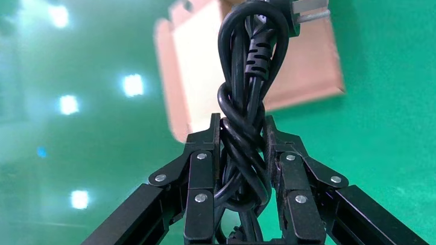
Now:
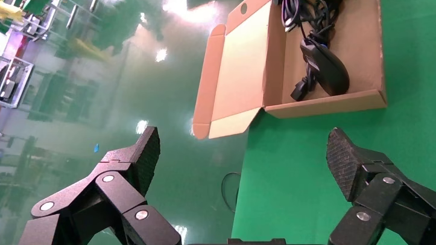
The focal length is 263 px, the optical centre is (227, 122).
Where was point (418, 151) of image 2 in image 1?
[370, 126]
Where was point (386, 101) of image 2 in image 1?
[342, 90]
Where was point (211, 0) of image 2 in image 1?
out of view
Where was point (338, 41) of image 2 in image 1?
[292, 37]
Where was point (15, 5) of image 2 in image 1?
out of view
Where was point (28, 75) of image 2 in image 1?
out of view
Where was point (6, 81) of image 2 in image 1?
out of view
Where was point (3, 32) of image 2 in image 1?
out of view
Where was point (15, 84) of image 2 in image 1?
out of view
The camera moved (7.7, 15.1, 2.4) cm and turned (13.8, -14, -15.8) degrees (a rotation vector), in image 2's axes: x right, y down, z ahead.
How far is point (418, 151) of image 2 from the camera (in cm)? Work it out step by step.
Same point in image 1: (370, 126)
Lens distortion: small
With the camera's turn undone = (370, 126) rotated by (-13.8, 14, 15.8) degrees = (461, 258)
Parallax in y = 258 - 151 = 107 px
Pixels from centre = 258 - 122 = 136 px
Depth = (focal length × move down - pixels from centre × move ahead) / parallax = (263 × 15.1 - 136 × 2.4) / 107 = (3971.3 - 326.4) / 107 = 3644.9 / 107 = 34.1 cm
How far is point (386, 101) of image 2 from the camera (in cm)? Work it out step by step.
Same point in image 1: (342, 90)
Lens distortion: small
With the camera's turn undone = (342, 90) rotated by (-13.8, 14, 15.8) degrees = (428, 202)
Parallax in y = 202 - 101 = 101 px
Pixels from centre = 202 - 122 = 80 px
Depth = (focal length × move down - pixels from centre × move ahead) / parallax = (263 × 15.1 - 80 × 2.4) / 101 = (3971.3 - 192) / 101 = 3779.3 / 101 = 37.4 cm
